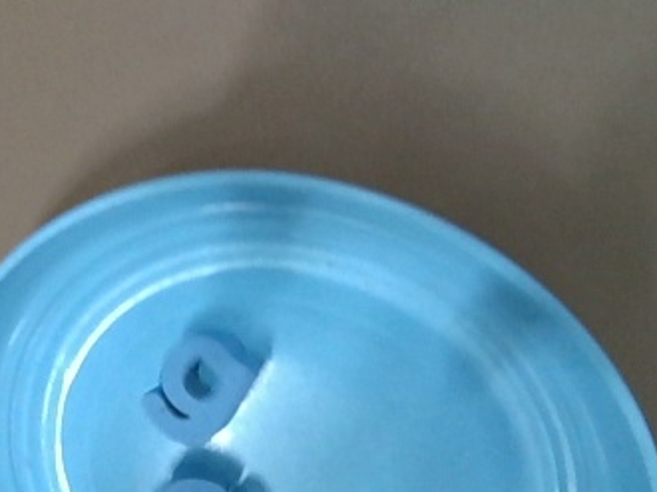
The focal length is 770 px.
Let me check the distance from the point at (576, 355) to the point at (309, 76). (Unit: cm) 9.2
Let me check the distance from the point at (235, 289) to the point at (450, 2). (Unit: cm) 8.7
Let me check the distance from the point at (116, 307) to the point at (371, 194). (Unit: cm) 8.0
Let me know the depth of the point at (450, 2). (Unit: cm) 18.7
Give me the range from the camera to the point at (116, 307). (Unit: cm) 21.2
